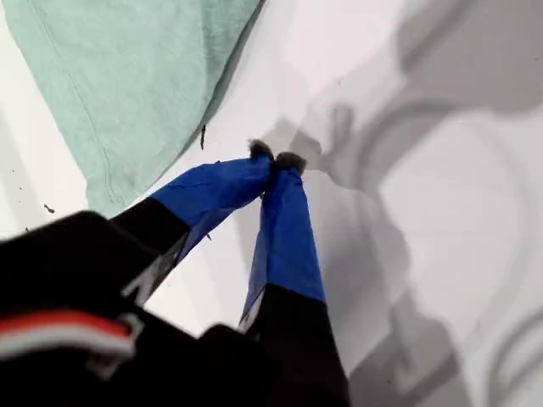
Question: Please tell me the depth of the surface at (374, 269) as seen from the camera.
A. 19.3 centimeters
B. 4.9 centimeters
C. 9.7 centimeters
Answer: A.

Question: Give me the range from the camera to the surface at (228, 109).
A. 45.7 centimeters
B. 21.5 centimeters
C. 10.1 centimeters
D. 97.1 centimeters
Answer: B.

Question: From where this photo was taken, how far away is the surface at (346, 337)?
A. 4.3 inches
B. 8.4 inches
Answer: B.

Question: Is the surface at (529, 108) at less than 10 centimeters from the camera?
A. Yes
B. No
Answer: B.

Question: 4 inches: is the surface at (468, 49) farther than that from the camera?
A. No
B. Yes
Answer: B.

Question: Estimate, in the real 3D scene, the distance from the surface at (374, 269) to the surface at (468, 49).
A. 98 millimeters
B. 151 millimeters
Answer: A.

